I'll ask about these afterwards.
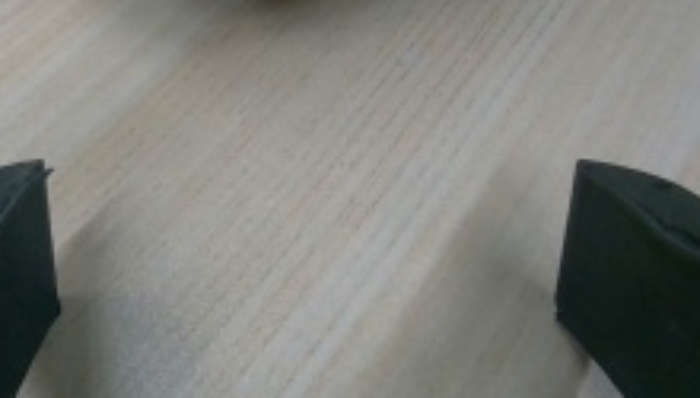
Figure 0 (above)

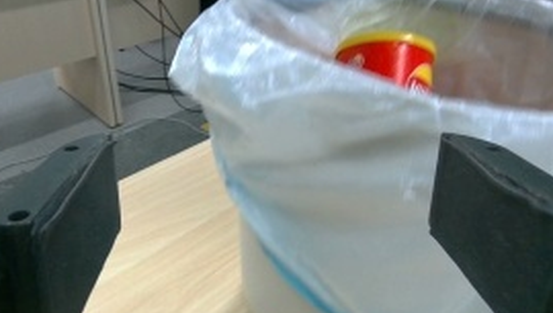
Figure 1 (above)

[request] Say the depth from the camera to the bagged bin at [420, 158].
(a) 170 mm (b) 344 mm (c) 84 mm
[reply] a
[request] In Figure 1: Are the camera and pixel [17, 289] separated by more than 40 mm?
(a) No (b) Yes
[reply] b
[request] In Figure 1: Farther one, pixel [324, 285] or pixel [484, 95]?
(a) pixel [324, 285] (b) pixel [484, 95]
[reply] b
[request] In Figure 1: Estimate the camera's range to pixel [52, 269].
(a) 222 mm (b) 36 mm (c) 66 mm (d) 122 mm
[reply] c
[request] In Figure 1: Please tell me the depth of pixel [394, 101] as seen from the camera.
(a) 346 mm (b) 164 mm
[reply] b
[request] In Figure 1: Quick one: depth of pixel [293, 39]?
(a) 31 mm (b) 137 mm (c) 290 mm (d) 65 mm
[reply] c
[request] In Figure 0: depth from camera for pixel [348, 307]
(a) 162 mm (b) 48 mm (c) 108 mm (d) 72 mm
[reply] c
